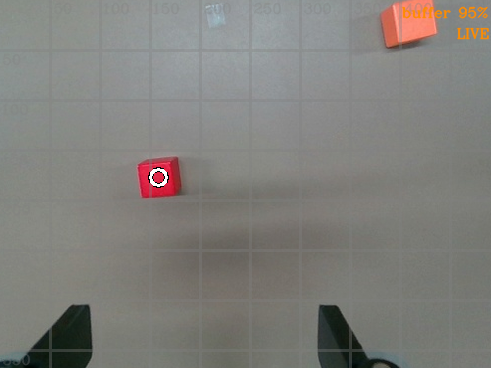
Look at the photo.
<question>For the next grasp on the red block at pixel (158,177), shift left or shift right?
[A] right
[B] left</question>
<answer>[B] left</answer>
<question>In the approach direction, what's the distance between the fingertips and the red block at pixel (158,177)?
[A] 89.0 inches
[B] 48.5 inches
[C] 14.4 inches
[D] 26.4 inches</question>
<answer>[C] 14.4 inches</answer>
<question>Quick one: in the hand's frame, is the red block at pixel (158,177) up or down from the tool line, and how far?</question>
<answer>up 0.7 inches</answer>
